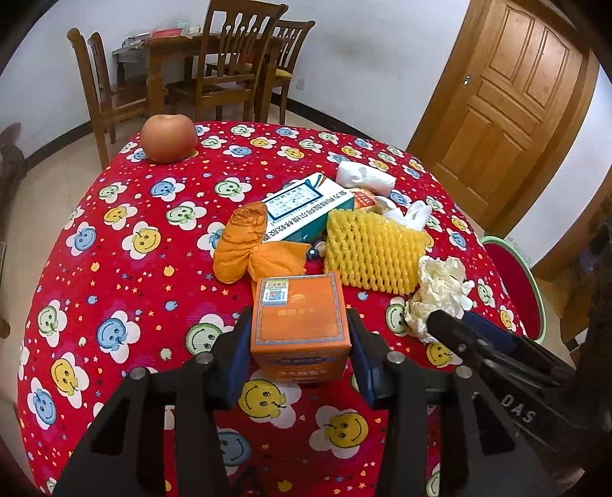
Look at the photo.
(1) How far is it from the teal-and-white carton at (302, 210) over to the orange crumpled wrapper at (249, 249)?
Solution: around 5.6 centimetres
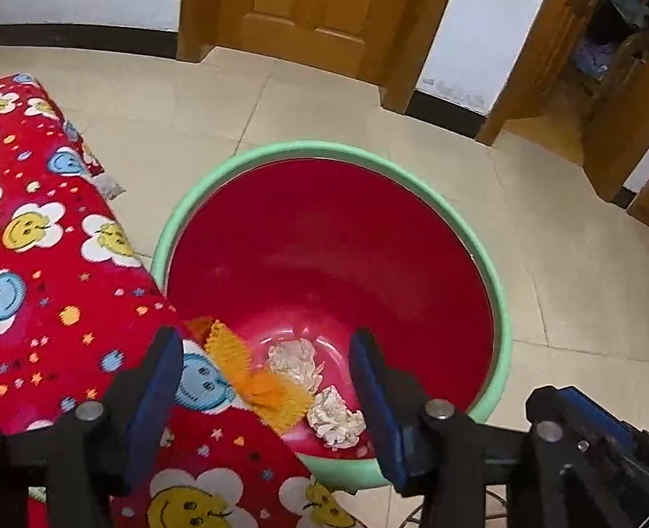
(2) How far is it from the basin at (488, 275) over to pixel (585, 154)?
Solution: around 227.3 centimetres
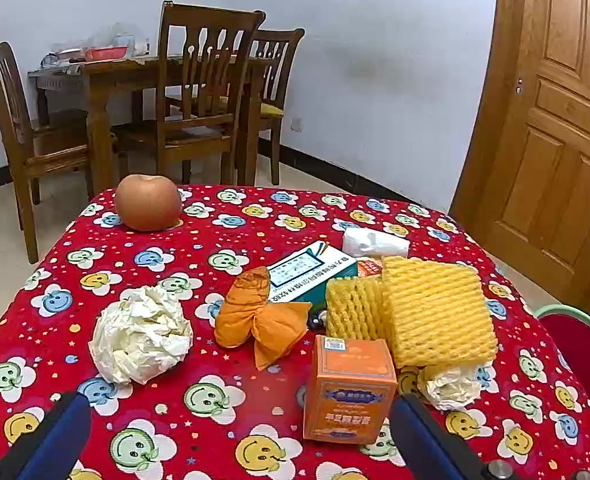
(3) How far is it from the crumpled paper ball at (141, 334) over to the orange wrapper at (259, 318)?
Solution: around 7.9 centimetres
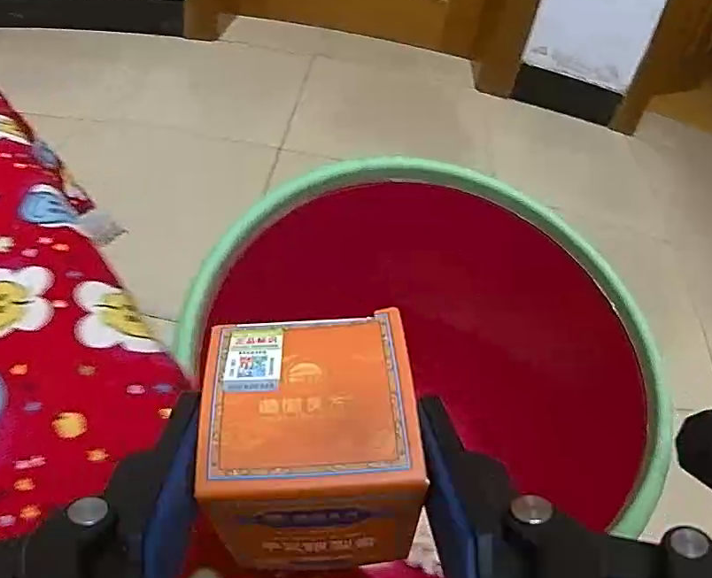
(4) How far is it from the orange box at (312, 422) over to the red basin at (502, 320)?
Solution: around 28.0 centimetres
